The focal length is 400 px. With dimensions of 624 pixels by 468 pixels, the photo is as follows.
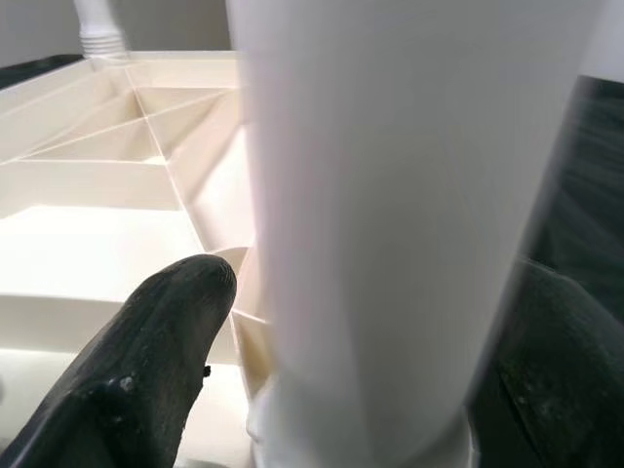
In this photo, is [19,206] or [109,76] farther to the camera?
[109,76]

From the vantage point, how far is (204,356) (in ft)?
0.253

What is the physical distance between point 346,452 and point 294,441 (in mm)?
10

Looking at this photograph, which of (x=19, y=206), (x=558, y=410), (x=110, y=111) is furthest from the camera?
(x=110, y=111)

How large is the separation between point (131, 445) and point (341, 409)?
0.033 metres

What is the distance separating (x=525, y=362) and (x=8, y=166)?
0.268 metres

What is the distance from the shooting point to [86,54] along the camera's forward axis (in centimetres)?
41.7

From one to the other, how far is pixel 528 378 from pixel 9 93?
39.0 cm

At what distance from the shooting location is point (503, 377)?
0.240 ft

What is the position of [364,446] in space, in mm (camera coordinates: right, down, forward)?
(9, 37, 67)

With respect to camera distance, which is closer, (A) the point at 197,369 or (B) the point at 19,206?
(A) the point at 197,369

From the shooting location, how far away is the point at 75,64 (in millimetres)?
386

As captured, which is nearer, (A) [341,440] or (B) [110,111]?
(A) [341,440]

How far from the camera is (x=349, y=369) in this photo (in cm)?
6.5

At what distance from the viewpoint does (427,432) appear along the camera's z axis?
0.068 metres

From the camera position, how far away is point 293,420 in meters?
0.073

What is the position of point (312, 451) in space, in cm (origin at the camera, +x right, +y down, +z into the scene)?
(0.0, 4.0, 7.0)

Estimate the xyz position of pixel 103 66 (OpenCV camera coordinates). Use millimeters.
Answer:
(-215, -169, 399)

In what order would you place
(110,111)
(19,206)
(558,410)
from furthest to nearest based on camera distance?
(110,111)
(19,206)
(558,410)

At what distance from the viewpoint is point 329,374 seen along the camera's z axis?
0.067 metres

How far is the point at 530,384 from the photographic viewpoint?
67 millimetres
